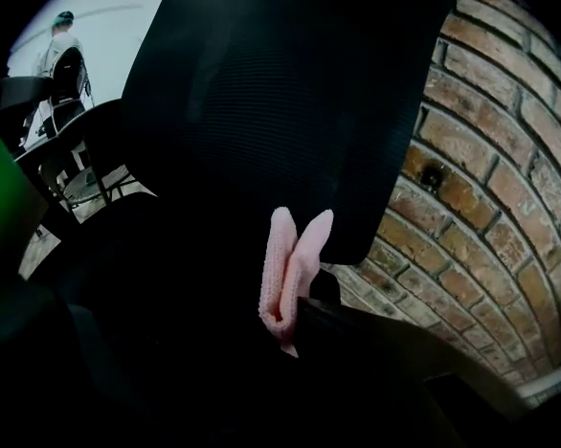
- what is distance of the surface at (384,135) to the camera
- 9.1 cm.
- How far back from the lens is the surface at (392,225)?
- 21.0 cm.
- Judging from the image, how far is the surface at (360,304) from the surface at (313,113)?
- 42.8 cm.
